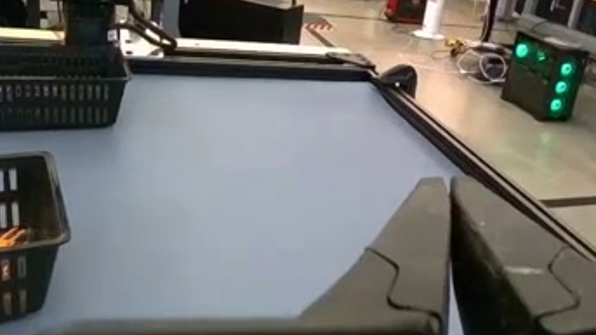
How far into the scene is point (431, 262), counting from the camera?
about 7.1 cm
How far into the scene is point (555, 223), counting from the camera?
about 46.9 cm
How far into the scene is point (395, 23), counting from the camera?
about 516.2 cm
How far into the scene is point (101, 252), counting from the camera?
about 39.8 cm
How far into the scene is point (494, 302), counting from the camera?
about 7.4 cm
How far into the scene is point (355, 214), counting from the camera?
about 47.0 cm
